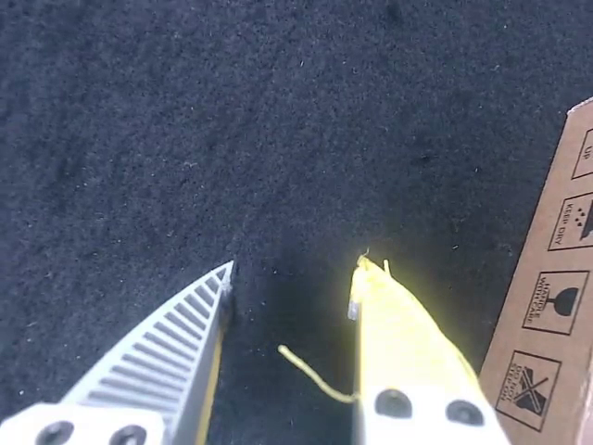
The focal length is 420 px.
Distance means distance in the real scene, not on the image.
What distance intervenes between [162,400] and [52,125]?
0.13 meters

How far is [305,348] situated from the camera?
0.540 ft

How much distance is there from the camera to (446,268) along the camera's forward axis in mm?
176

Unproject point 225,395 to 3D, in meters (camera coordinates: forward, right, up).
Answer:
(0.159, -0.023, -0.067)

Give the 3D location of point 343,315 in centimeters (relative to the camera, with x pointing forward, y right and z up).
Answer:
(16.8, 2.3, -3.9)

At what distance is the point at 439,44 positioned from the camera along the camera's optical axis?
192mm

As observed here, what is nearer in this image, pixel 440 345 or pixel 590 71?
pixel 440 345

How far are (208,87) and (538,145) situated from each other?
14.7 centimetres

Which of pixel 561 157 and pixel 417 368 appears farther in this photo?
pixel 561 157

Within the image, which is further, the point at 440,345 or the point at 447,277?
the point at 447,277

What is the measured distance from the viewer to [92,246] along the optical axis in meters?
0.16

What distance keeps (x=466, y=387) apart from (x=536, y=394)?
66mm

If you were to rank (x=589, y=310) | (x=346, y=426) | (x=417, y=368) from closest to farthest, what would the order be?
(x=417, y=368) < (x=589, y=310) < (x=346, y=426)

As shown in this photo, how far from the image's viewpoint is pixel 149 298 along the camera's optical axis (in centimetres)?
16.1

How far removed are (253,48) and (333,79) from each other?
0.04 metres

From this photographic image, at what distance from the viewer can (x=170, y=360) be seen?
0.302 ft

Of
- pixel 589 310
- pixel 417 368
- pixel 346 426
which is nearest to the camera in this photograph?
pixel 417 368

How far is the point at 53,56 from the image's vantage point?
0.563 feet

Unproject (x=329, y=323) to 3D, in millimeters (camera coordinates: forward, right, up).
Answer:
(167, 17, -42)

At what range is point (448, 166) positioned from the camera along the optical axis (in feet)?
0.60

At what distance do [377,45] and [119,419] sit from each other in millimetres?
175

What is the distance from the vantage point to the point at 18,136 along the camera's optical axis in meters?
0.17

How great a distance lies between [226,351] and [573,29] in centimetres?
21.9
